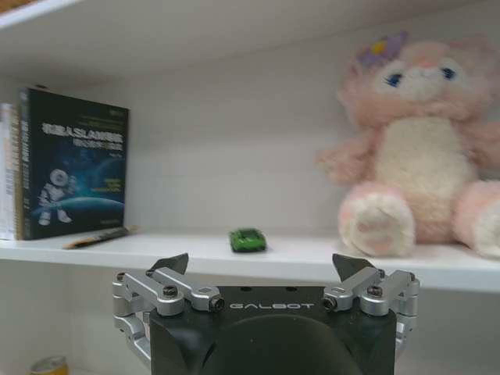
grip width for the car: 4.4 cm
the car depth value: 34.0 cm
